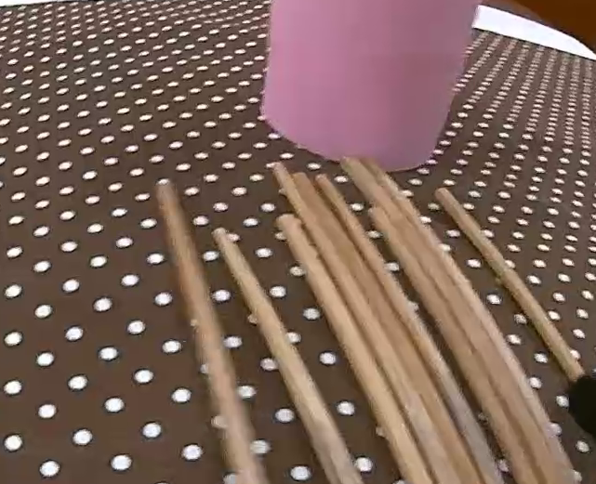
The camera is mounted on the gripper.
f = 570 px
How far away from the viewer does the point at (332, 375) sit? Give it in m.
0.153 meters.
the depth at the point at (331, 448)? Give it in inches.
5.2 inches.
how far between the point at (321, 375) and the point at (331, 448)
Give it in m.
0.024 meters.
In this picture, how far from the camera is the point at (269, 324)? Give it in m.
0.157 meters.
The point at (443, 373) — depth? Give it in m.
0.159 meters.
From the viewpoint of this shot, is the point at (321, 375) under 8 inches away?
Yes.
